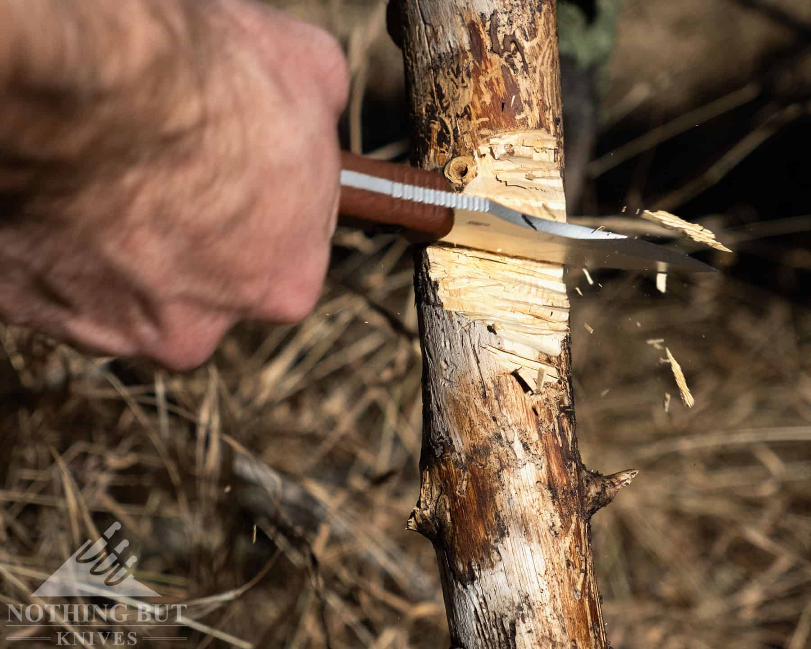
Prompt: Distance from the small knot on branch at pixel (604, 488) to the wood shaving at pixel (685, 228), in centimetres? Digits only.
Response: 9.8

Prompt: The wood shaving at pixel (685, 228) or the knife at pixel (484, 220), farther from camera?
Response: wood shaving

Prompt: Is it the case that the spot at (27, 218) is closer to the camera than the small knot on branch at pixel (604, 488)? Answer yes or no.
Response: Yes

Prompt: How far back from the lens is the spot at (200, 313), in centimetres? Digits only.
Response: 23.4

Prompt: Where along the depth axis is the spot at (302, 284), counting from the camera, in centimetres? Digits only.
Response: 24.1

Prompt: For this image, determine the depth of the spot at (513, 427). (Unit: centimetres) Digits only.
Response: 26.2

Prompt: how far is the spot at (200, 313) from the knife at pixel (484, 220) in real life
(Unit: centimetres) Digits only.
Response: 8.6

Prompt: Find the real distance, not the image one, between the spot at (27, 218) and the spot at (302, 284). (Unit: centimetres) Digits only.
Response: 7.2

